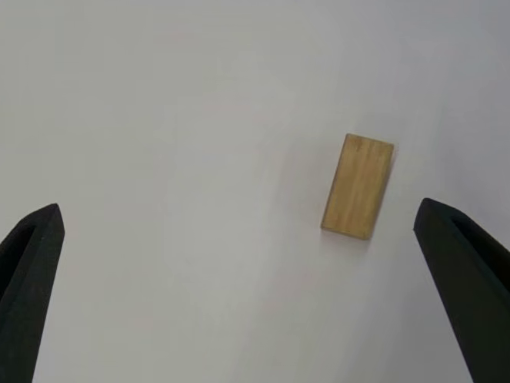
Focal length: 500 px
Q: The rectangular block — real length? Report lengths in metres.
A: 0.059 metres.
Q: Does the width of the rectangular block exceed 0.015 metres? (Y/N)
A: Y.
